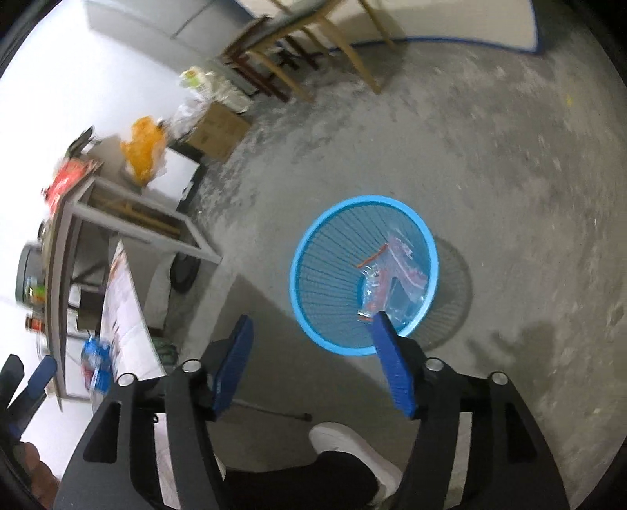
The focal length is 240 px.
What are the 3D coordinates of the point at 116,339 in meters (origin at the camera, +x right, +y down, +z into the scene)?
(-0.287, 0.118, 0.256)

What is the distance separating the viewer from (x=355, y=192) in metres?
0.657

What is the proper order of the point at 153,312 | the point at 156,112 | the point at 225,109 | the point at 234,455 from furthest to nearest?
the point at 156,112 → the point at 153,312 → the point at 225,109 → the point at 234,455

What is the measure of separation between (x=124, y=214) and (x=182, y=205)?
412 mm

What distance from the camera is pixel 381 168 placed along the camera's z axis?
62.3 centimetres

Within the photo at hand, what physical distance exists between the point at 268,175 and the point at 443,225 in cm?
71.5

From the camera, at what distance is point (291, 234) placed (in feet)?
2.513

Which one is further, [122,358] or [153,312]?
[153,312]

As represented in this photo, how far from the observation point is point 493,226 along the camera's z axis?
1.336 feet

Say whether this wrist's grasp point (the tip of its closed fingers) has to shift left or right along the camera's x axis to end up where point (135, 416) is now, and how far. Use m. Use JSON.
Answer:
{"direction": "left", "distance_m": 0.057}

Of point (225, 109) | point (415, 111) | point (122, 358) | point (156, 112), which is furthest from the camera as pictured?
point (156, 112)

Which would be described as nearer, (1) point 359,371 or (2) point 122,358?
(2) point 122,358

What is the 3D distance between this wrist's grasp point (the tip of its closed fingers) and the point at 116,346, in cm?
31.3

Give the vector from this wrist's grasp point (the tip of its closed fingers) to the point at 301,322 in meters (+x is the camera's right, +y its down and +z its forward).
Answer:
(-0.015, 0.065, 0.251)

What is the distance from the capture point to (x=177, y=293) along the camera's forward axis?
1.191 m

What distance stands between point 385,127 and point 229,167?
0.877 m

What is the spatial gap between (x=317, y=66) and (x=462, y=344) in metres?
1.380

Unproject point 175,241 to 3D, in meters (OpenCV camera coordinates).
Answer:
(-0.530, -0.070, 0.840)

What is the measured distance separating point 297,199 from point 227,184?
55.8 centimetres

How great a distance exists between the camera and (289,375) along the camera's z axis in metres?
0.628

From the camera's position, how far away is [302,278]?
42.9 centimetres

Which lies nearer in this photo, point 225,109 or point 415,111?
point 415,111

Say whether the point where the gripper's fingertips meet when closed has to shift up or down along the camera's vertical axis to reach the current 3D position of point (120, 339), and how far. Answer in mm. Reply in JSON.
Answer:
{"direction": "down", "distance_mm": 77}

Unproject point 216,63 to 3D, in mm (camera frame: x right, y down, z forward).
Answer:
(-571, -1187, 1019)

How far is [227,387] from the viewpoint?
2.99 inches

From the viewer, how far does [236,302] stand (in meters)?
0.849

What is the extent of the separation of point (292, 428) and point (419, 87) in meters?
1.152
